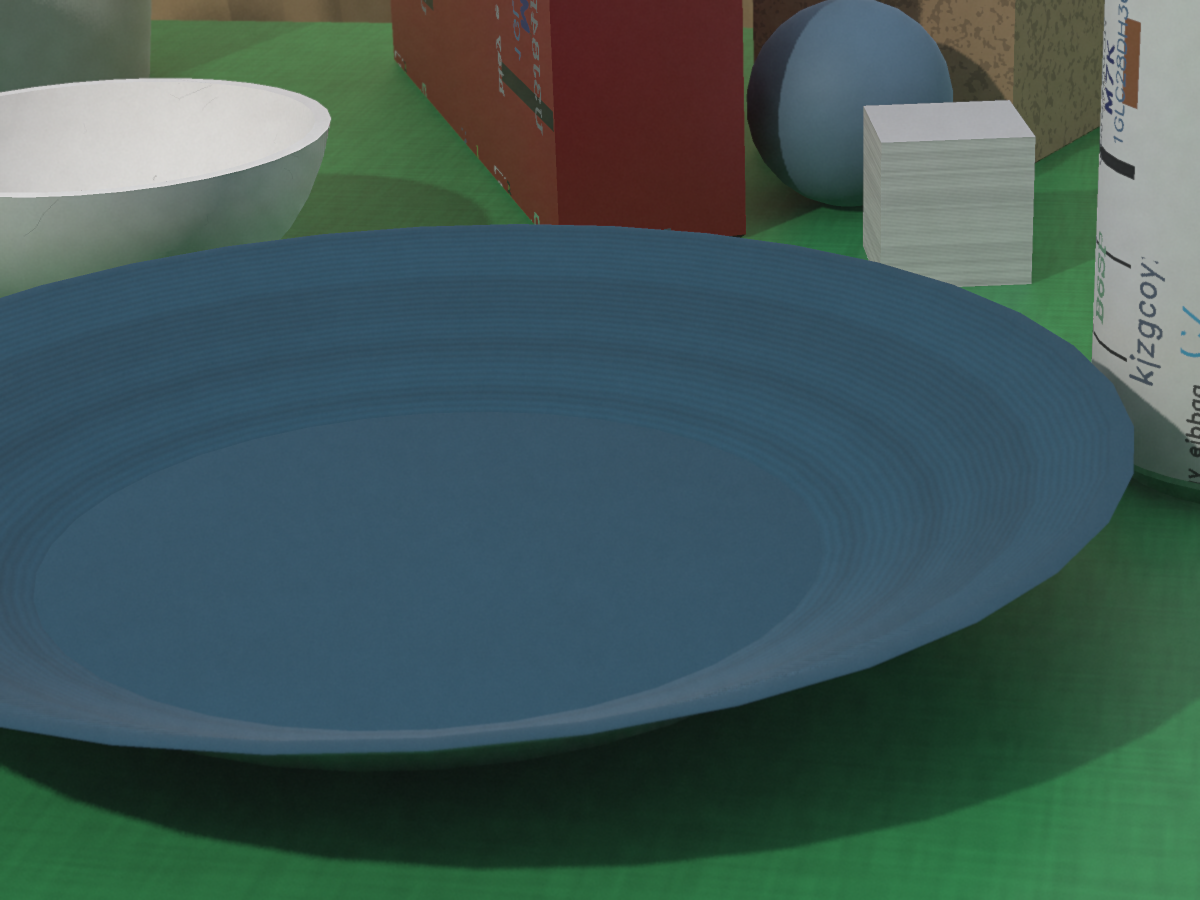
**Question:** Report the depth value at the ball at pixel (833, 91). Give it in mm. Number only.
**Answer:** 515

**Question:** What's the distance between the block at pixel (950, 191) and the spot at pixel (1181, 317) (mm)? Number only.
**Answer:** 113

**Question:** Next: the block at pixel (950, 191) or the plate at pixel (512, 487), which is closer to the camera?
**Answer:** plate

